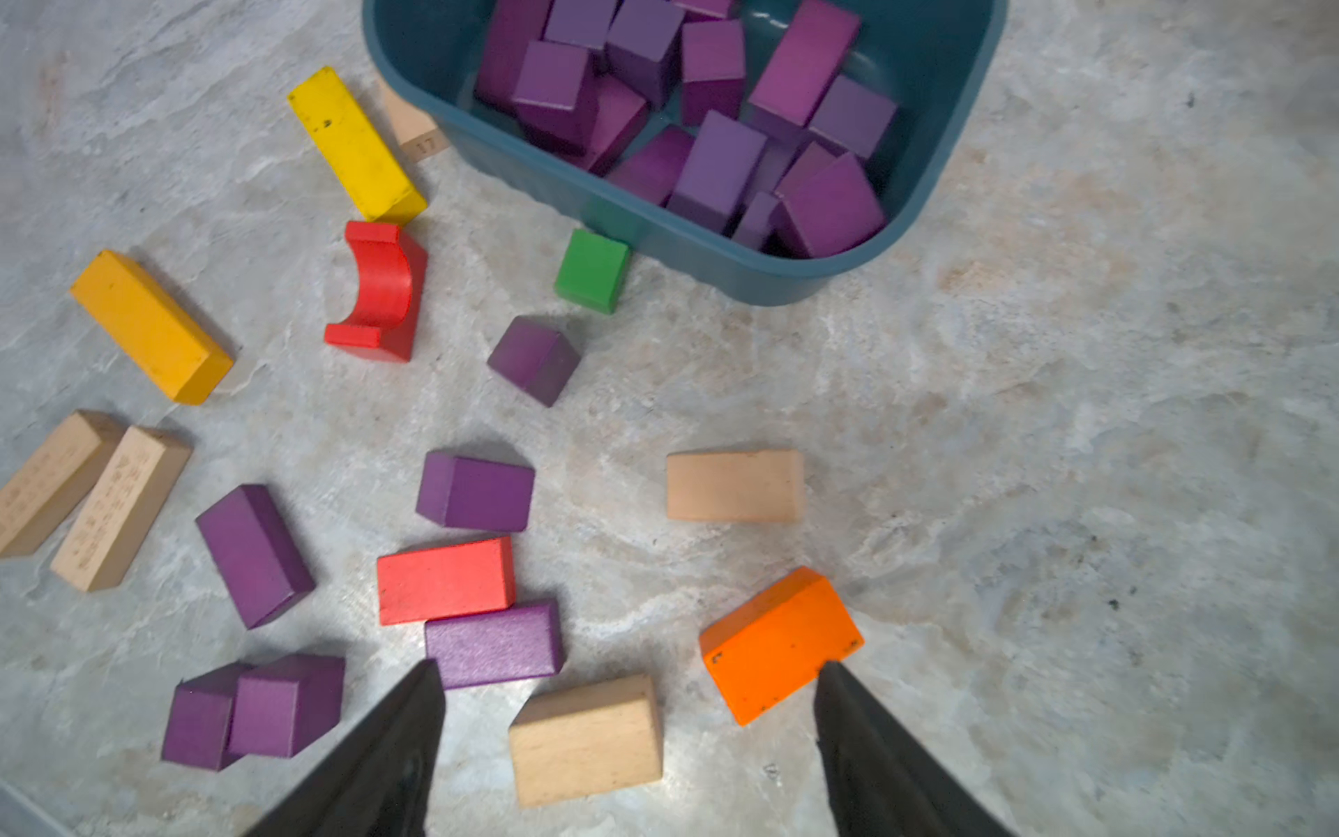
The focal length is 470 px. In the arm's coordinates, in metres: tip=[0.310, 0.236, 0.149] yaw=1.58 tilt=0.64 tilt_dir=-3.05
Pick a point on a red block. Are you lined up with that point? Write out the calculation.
Red block: pixel (444, 580)
Spot straight below the gripper: (659, 583)
Offset right in the picture ≈ -0.099 m
Offset up in the picture ≈ 0.001 m
Picture right, in the arm's axes = (cos(yaw), sin(yaw)) = (cos(1.58), sin(1.58)) = (-0.009, 1.000)
Picture up, in the arm's axes = (-sin(yaw), cos(yaw)) = (-1.000, -0.009)
Move = offset right × picture right + offset up × picture up = -0.099 × (-0.009, 1.000) + 0.001 × (-1.000, -0.009) = (0.000, -0.099) m
Goal = tip + move = (0.310, 0.236) + (0.000, -0.099) = (0.310, 0.137) m
Distance to move = √(0.000² + (-0.099)²) = 0.099 m
Lined up (within 0.02 m)? 0.099 ≥ 0.02, so no
